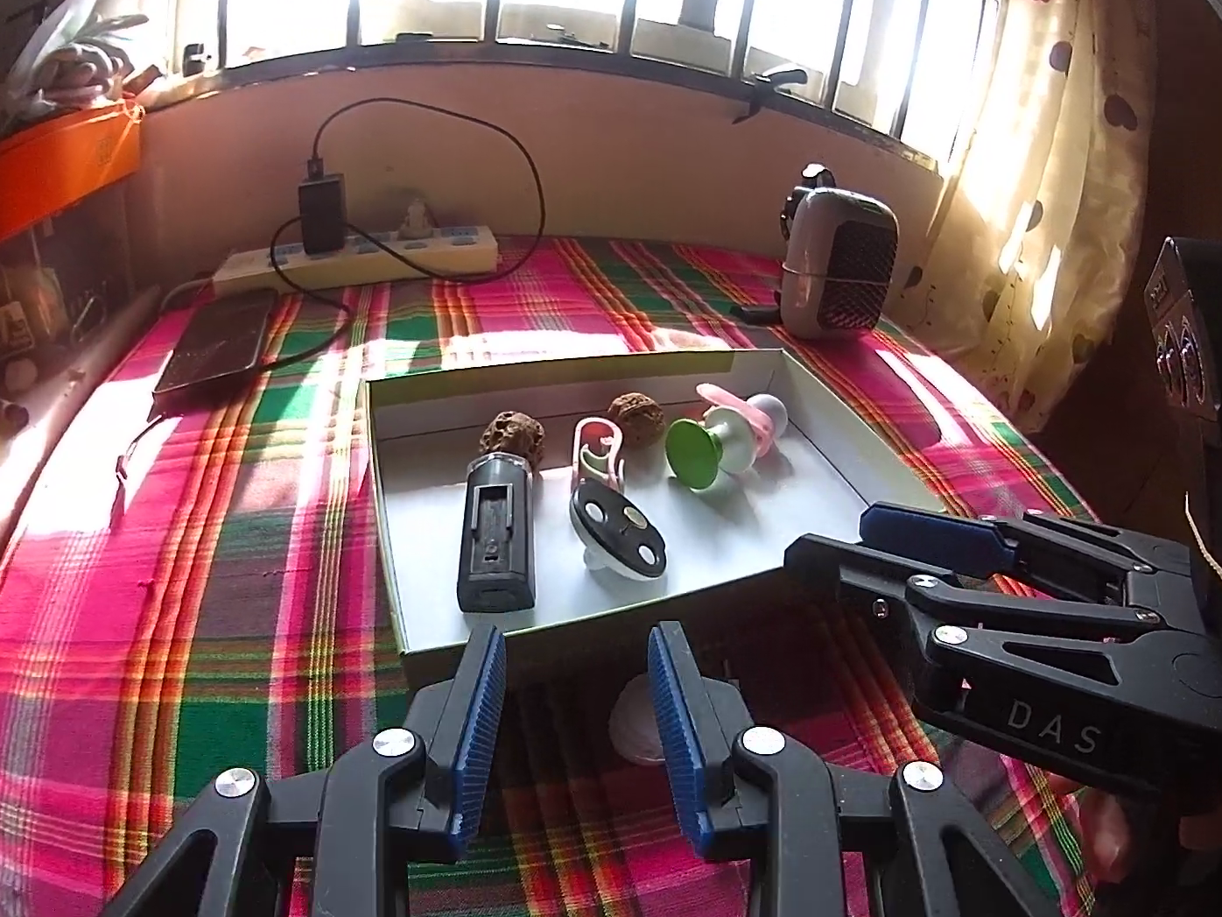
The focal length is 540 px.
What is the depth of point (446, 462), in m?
0.247
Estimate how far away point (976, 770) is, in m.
0.152
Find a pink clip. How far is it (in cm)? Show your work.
Pixel: (712, 394)
Edges: (714, 384), (772, 447)
Size in pixels = sqrt((772 - 714)**2 + (447 - 384)**2) = 86 px
True size ~ 4.5 cm
Depth = focal length * true size / size in pixels = 540 * 4.5 / 86 = 28.3 cm
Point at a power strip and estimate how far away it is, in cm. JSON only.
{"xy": [454, 248], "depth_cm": 41.3}
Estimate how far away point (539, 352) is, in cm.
33.2
